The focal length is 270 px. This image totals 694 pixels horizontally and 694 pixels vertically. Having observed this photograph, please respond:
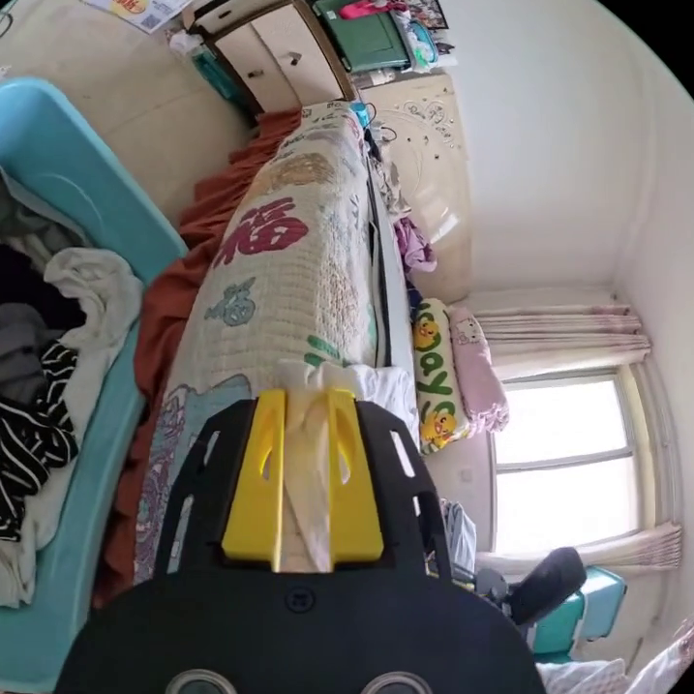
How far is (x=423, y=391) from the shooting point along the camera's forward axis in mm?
1782

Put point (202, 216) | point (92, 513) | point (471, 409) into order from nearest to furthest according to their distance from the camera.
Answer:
1. point (92, 513)
2. point (202, 216)
3. point (471, 409)

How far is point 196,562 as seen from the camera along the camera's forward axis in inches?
1.74

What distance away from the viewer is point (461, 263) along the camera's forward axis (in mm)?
2615

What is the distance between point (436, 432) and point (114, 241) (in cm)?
184.4

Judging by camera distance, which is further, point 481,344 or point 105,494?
point 481,344

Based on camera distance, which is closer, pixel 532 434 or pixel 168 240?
pixel 168 240

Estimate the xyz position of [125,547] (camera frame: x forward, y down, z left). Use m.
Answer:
(0.156, 0.189, 0.210)

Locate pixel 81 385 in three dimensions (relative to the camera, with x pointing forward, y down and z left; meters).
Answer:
(0.250, 0.039, 0.353)

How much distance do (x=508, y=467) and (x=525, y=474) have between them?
0.184 m

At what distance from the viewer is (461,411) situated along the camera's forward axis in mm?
1687

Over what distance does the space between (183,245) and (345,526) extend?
0.424 metres

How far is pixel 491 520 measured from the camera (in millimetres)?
1792

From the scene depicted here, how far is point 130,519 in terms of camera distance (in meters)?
0.173

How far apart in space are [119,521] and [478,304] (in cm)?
318.5

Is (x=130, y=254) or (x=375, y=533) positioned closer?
(x=375, y=533)

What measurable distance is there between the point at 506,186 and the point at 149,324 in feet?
8.651

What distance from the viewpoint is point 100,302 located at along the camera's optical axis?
0.325 metres

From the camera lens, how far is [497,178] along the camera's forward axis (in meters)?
1.855

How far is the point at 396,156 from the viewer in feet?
5.487

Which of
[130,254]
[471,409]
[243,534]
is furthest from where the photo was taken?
[471,409]

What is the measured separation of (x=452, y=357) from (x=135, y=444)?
1.920 meters

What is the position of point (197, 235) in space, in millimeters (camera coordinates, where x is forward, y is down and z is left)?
(380, -187, 231)
